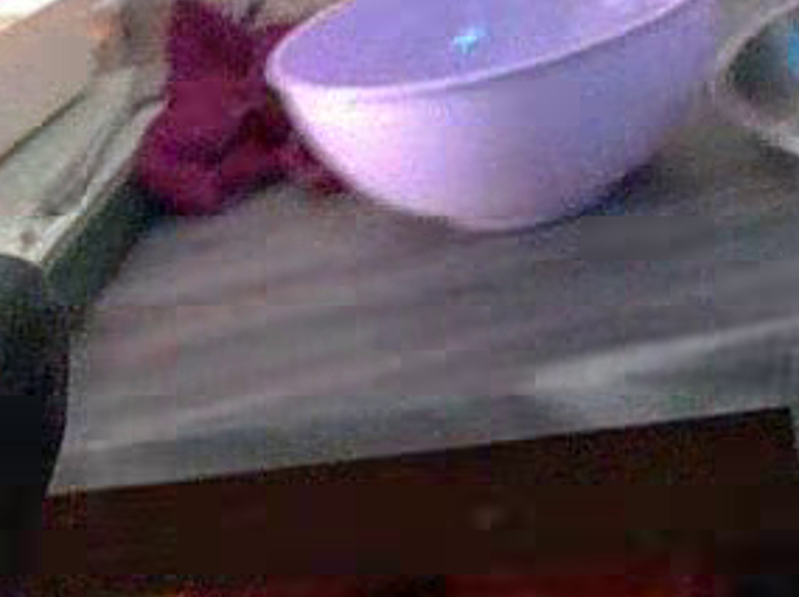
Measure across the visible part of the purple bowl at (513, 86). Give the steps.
Actual span ≈ 11.4 cm
Endpoints: (311, 145), (715, 29)
Span in the image = sqrt((715 - 311)^2 + (145 - 29)^2) = 420 px
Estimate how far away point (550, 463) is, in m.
0.278
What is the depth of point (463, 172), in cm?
30.2
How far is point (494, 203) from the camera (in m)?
0.312
